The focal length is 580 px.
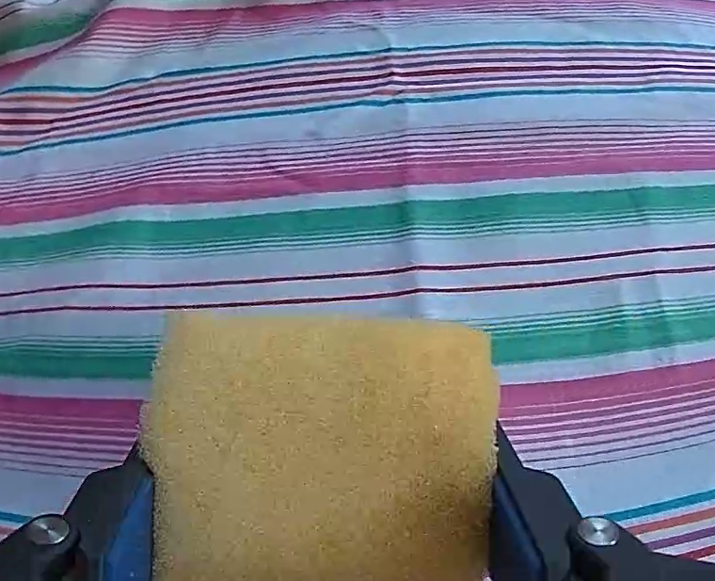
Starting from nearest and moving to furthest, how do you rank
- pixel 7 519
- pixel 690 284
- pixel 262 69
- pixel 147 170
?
pixel 7 519, pixel 690 284, pixel 147 170, pixel 262 69

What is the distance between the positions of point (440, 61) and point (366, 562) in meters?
0.19

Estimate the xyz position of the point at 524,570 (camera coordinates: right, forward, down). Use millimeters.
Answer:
(25, 77, 42)

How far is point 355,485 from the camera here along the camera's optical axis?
93 mm

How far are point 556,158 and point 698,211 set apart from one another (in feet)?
0.18

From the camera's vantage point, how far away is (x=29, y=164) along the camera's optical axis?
8.24 inches

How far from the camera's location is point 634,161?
18.6 cm

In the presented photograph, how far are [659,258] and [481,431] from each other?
0.350 feet

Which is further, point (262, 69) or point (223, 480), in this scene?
point (262, 69)

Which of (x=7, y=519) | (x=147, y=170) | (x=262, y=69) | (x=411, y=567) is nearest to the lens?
(x=411, y=567)

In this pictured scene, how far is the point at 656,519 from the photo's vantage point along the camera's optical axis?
13.1 cm

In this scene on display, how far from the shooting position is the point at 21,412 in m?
0.16

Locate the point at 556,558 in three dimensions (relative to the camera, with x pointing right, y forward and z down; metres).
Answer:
(0.029, 0.075, 0.039)

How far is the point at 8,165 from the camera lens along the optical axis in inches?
8.27

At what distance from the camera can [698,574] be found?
0.227 ft

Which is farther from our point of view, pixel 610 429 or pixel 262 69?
pixel 262 69

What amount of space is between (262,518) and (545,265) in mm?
117

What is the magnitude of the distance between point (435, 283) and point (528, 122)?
0.07 meters

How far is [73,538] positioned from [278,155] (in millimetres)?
153

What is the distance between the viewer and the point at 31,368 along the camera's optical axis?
0.541 feet

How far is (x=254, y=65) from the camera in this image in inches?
8.83

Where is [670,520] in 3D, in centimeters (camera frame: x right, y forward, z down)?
(8.4, 13.0, 6.2)

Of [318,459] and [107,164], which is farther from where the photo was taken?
[107,164]
